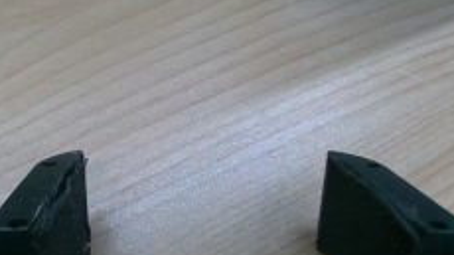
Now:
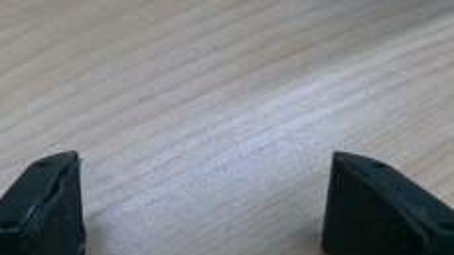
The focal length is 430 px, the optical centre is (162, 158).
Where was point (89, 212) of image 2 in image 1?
[100, 212]
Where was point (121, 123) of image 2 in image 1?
[132, 124]
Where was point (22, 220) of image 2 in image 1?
[31, 219]
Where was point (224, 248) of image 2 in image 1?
[234, 249]
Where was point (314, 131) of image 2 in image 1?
[325, 134]
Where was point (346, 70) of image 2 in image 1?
[356, 73]
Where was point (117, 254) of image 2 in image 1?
[127, 254]
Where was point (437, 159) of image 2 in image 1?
[448, 163]
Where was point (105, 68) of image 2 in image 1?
[116, 69]
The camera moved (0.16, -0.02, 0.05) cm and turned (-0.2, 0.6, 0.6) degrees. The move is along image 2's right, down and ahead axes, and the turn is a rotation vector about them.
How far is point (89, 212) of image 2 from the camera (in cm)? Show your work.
Same point in image 1: (100, 212)
Lens distortion: small
Without the rotation = (100, 212) rotated by (0.2, -0.6, -0.6) degrees = (96, 211)
Parallax in x = 96 - 89 = 7 px, too small to triangulate
Estimated depth: about 11.2 cm
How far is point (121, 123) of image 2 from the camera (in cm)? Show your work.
Same point in image 1: (132, 124)
Lens distortion: small
Without the rotation = (132, 124) rotated by (0.2, -0.6, -0.6) degrees = (127, 123)
Parallax in x = 127 - 121 = 6 px, too small to triangulate
Estimated depth: about 12.6 cm
